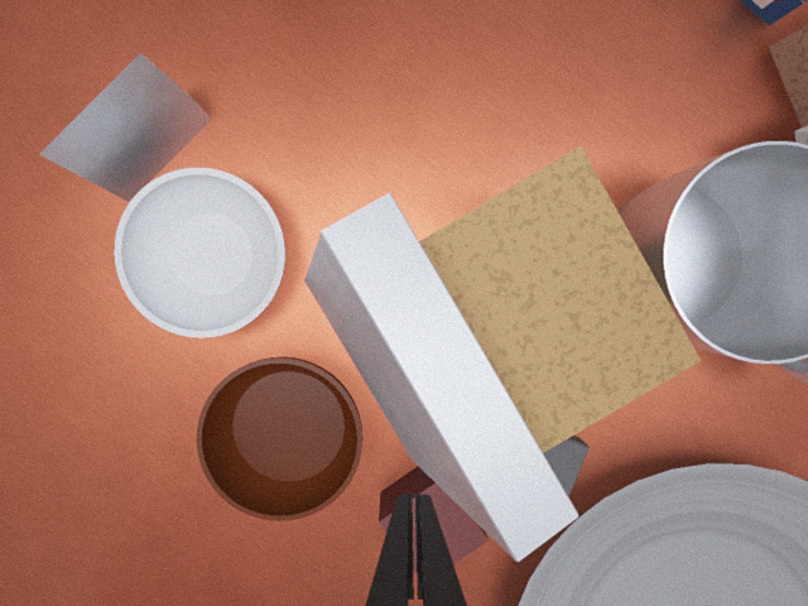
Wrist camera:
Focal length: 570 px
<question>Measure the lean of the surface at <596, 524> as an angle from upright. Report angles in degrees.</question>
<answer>Approx. 65 degrees.</answer>
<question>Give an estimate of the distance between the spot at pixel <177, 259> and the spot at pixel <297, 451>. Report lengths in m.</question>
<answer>Approx. 0.12 metres.</answer>
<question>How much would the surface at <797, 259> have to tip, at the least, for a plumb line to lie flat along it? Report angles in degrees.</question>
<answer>Approx. 3 degrees.</answer>
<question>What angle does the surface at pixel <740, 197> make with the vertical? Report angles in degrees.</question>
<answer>Approx. 6 degrees.</answer>
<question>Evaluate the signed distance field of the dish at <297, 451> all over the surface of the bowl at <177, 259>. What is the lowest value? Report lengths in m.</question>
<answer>Approx. 0.02 metres.</answer>
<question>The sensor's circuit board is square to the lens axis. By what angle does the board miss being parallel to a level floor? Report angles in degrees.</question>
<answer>Approx. 3 degrees.</answer>
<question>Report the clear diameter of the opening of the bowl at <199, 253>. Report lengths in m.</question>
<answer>Approx. 0.07 metres.</answer>
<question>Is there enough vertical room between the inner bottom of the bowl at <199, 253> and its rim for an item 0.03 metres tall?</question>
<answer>No.</answer>
